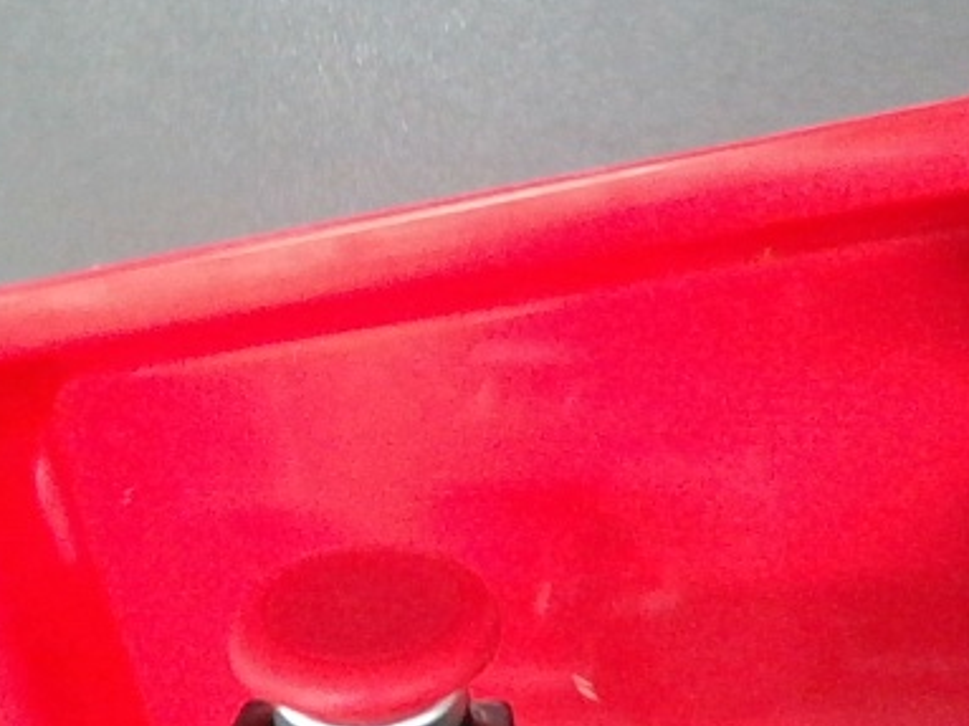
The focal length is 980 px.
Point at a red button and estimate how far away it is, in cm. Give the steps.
Location: (365, 636)
Opposite edges: (231, 637), (494, 637)
Apparent size = 494 - 231 = 263 px
True size ≈ 3.8 cm
Distance = focal length · true size / apparent size = 980 · 3.8 / 263 = 14.2 cm
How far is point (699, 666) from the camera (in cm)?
21.7
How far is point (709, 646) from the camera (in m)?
0.215
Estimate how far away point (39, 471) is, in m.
0.238
